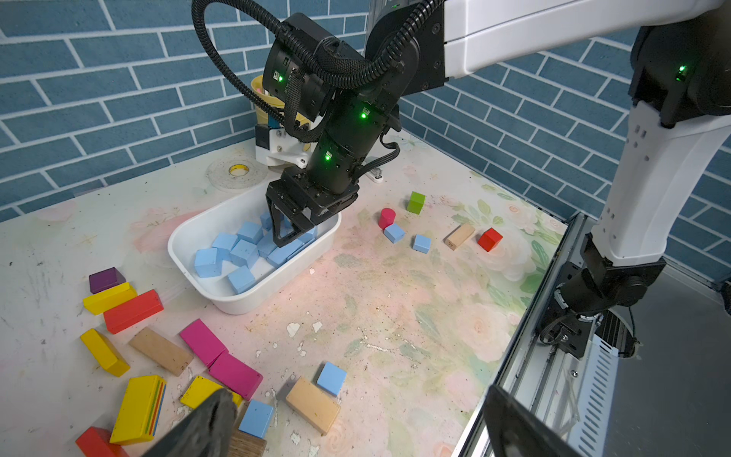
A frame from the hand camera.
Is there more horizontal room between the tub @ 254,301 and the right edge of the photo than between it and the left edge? yes
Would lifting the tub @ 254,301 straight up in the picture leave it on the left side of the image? yes
